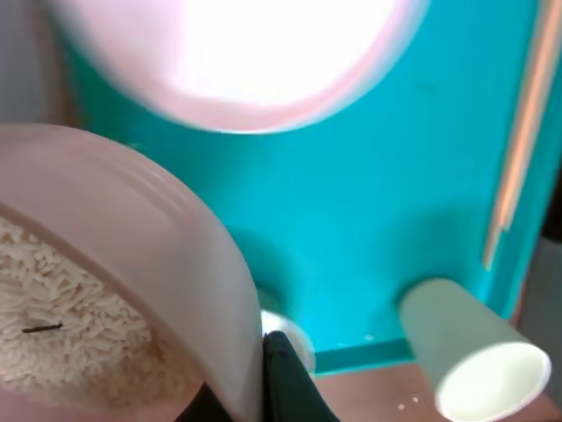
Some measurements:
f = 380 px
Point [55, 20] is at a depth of 192 mm.
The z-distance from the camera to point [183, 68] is 214 mm.
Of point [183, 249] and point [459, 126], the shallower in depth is point [183, 249].
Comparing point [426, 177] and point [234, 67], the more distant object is point [426, 177].
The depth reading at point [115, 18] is 195 mm.
